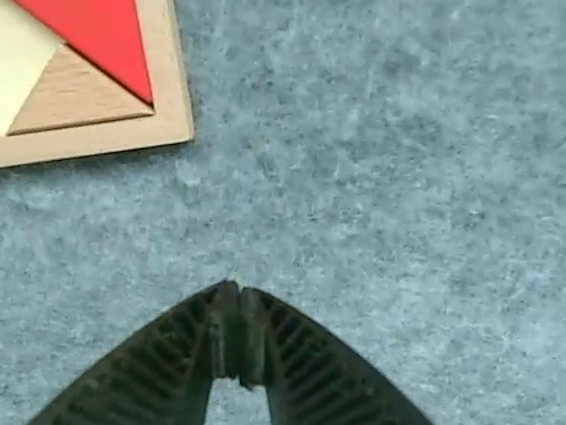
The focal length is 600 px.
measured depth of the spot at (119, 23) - 0.172 m.
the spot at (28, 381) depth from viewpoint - 0.222 m.
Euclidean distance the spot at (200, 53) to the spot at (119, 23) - 0.025 m.
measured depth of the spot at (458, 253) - 0.195 m.
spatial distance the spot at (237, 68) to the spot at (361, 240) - 0.068 m.
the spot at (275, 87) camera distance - 0.184 m.
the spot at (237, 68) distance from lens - 0.183 m.
